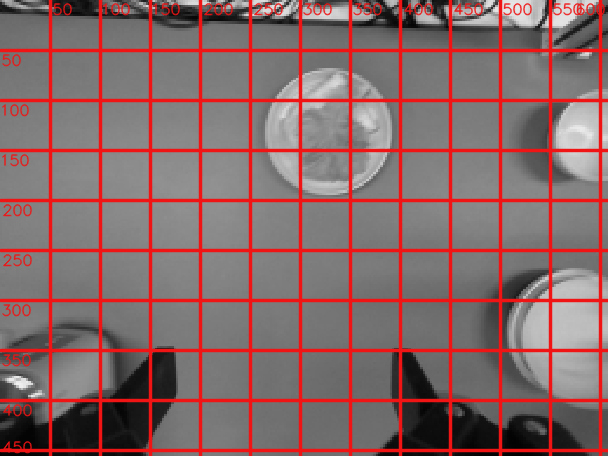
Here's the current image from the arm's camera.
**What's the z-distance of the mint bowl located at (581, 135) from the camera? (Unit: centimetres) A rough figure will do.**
60 centimetres.

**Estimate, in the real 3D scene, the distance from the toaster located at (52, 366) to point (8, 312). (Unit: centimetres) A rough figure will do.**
21 centimetres.

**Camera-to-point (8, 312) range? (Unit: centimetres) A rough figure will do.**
62 centimetres.

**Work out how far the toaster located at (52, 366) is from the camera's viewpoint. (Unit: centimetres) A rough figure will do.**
49 centimetres.

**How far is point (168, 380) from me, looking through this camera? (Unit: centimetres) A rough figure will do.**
14 centimetres.

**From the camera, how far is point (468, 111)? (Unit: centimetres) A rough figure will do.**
61 centimetres.

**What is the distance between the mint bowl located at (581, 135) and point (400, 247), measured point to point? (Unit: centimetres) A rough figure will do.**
35 centimetres.

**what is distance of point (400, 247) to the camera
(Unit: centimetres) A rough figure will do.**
62 centimetres.

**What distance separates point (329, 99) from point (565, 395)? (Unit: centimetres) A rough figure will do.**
59 centimetres.

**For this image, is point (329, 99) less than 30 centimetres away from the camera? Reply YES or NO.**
NO.

